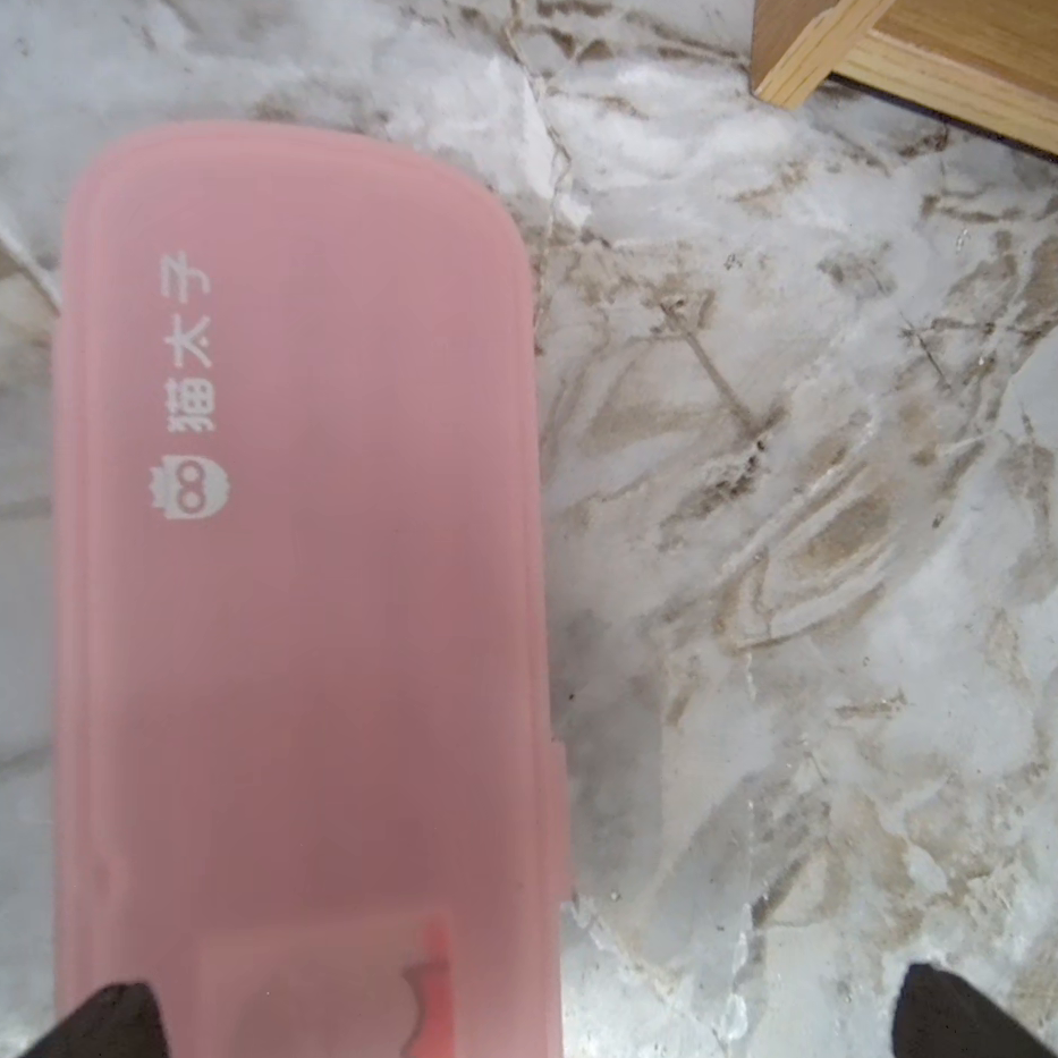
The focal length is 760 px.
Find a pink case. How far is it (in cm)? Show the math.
Position in the image: (312, 767)
Opposite edges: (57, 682), (545, 680)
Span in the image = √((545 − 57)² + (682 − 680)²) = 488 px
Real span ≈ 7.3 cm
Distance = focal length × real span ÷ span in the image = 760 × 7.3 ÷ 488 = 11.4 cm
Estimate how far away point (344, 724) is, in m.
0.118
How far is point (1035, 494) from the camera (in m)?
0.185
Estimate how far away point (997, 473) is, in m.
0.182
